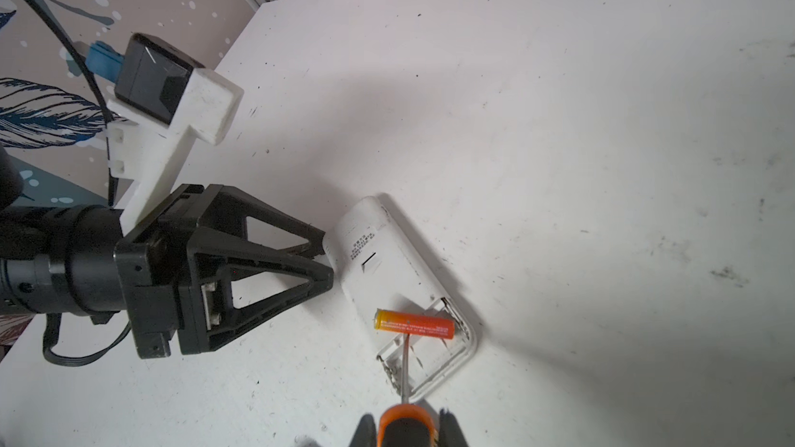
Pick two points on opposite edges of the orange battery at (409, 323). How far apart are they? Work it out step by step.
Physical size ≈ 4.3 cm
Endpoints: (374, 319), (454, 329)
Size in the image = √((454 − 374)² + (329 − 319)²) = 81 px
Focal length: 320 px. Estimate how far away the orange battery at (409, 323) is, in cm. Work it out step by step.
Depth = focal length × physical size ÷ size in the image = 320 × 4.3 ÷ 81 = 17.0 cm
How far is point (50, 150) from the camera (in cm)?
50.3
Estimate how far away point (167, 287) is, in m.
0.159
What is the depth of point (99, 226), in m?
0.178
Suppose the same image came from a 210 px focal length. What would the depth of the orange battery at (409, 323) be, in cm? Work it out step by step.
Depth = focal length × physical size ÷ size in the image = 210 × 4.3 ÷ 81 = 11.1 cm
